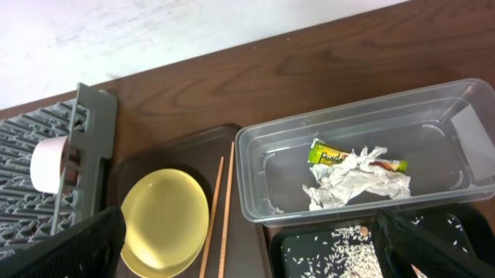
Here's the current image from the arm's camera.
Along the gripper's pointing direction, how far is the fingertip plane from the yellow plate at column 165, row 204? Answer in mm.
Along the gripper's pointing direction, the yellow plate at column 165, row 204 lies ahead of the fingertips by 300 mm.
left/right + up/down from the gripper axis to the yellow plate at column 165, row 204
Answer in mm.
To center the yellow plate at column 165, row 204 on the tool axis, the gripper moves 150 mm left and 235 mm down.
